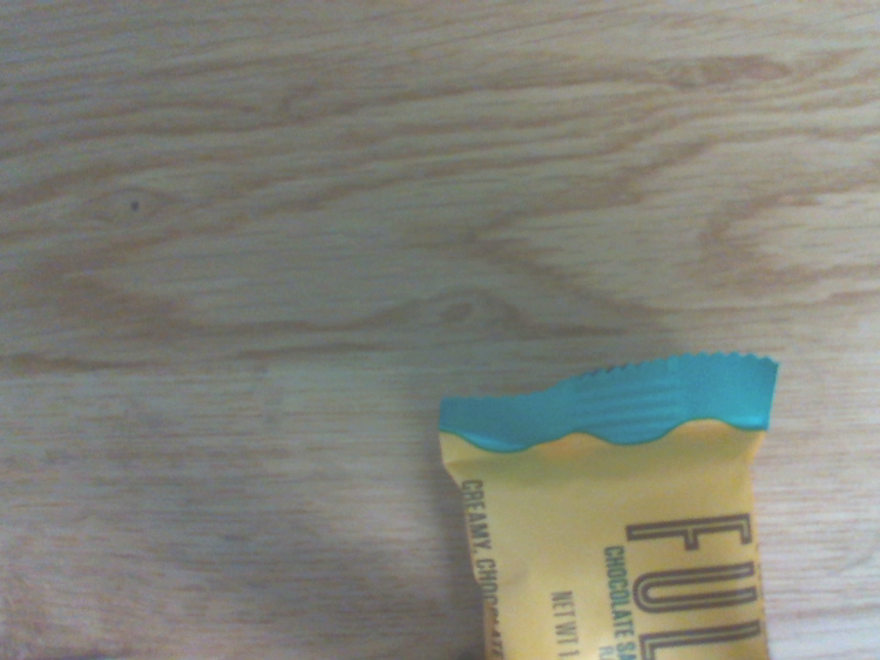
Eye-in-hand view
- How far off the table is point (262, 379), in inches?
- 0.0 inches
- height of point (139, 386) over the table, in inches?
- 0.0 inches
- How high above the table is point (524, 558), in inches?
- 0.7 inches
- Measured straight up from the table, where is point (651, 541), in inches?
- 0.8 inches
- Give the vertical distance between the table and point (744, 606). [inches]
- 0.7 inches
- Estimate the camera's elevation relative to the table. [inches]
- 6.0 inches
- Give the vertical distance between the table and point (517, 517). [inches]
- 0.7 inches
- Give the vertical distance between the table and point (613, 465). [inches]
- 0.7 inches
